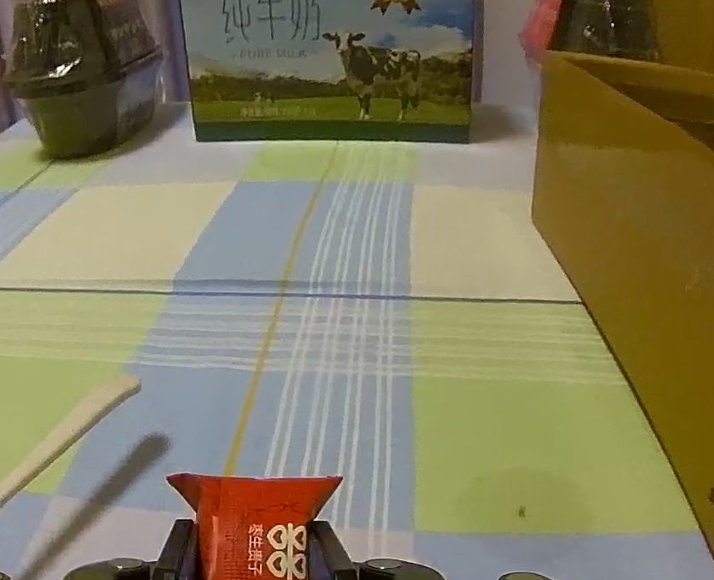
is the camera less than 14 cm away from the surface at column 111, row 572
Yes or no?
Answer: yes
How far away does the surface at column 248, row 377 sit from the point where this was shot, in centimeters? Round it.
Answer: Somewhere near 31 cm.
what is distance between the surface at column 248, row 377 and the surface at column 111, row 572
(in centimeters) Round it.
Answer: Roughly 22 cm.
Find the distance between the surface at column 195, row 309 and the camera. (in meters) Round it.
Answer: I'd estimate 0.36 m.
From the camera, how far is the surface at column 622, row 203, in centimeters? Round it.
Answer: That's 30 cm.
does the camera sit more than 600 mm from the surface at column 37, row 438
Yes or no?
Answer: no
